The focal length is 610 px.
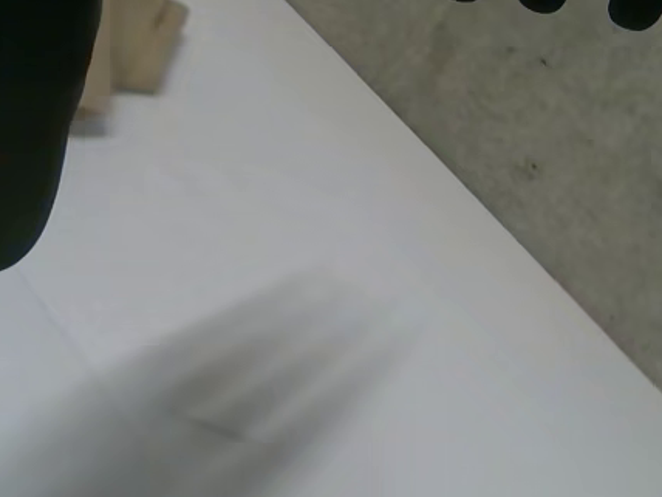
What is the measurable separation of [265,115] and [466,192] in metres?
0.285

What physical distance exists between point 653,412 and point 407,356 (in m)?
0.353

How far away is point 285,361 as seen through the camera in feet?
1.235

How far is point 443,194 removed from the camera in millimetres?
684

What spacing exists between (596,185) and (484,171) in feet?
0.422

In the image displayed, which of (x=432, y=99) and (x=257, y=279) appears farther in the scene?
(x=432, y=99)

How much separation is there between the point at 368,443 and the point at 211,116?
0.952ft

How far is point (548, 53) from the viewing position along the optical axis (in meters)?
0.656

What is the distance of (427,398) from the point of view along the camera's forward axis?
0.431 m

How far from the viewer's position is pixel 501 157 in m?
0.714

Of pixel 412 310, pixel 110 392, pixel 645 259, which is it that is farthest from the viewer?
pixel 645 259

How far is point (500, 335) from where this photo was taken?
549mm

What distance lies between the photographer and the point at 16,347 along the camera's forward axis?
0.287 metres

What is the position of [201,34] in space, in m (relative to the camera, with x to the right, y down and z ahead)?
(-0.127, -0.211, 0.595)

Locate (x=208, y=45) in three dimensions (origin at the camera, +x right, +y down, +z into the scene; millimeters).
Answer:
(-120, -198, 588)

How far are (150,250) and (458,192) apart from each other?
0.438 m

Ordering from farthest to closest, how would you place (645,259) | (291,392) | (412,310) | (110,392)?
(645,259), (412,310), (291,392), (110,392)

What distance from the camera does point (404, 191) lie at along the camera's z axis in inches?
24.85

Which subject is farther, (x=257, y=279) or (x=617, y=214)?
(x=617, y=214)

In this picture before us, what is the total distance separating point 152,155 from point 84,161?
2.12 inches

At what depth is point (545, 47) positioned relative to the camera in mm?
656

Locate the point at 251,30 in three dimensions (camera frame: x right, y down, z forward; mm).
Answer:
(-89, -245, 676)

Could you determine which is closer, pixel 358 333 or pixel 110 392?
pixel 110 392
